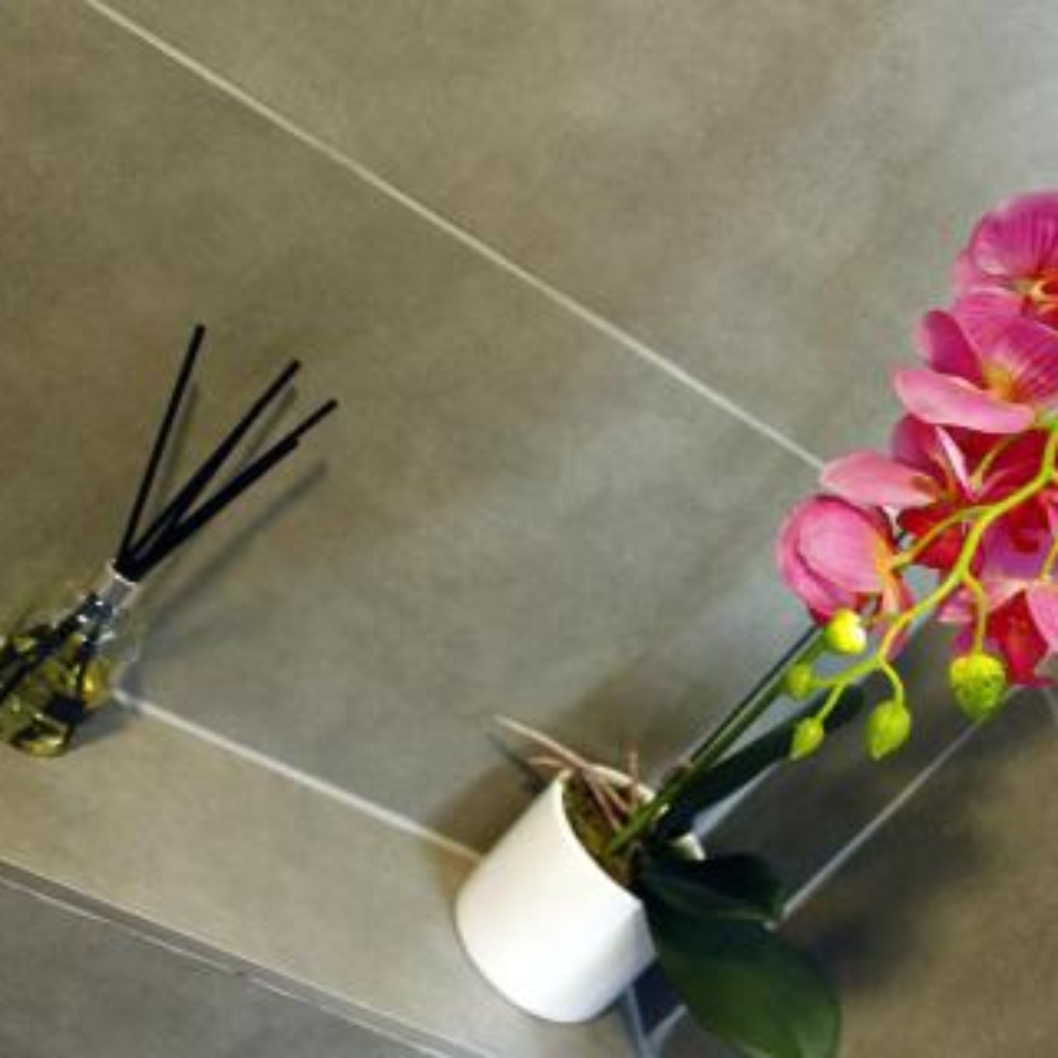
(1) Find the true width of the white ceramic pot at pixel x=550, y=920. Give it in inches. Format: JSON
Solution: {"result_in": 4.6}
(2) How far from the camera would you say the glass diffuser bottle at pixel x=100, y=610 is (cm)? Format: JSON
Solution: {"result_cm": 120.3}
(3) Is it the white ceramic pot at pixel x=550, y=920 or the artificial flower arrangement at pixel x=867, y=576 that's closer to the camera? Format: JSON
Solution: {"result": "artificial flower arrangement"}
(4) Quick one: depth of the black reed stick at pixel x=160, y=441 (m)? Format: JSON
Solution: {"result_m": 1.182}
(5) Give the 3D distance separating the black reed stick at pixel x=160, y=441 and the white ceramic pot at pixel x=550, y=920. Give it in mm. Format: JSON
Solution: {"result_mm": 341}
